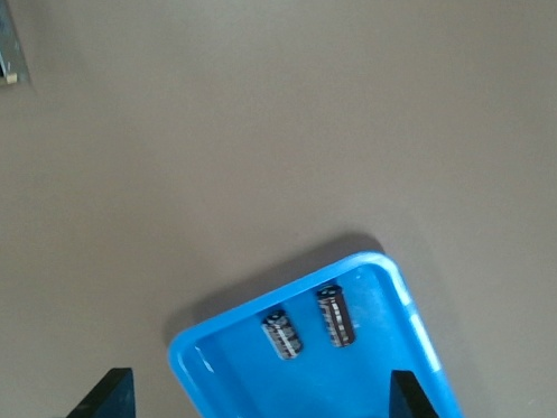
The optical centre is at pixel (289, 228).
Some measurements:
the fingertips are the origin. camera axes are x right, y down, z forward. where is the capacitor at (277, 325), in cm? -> (-0.2, 3.9, 29.1)
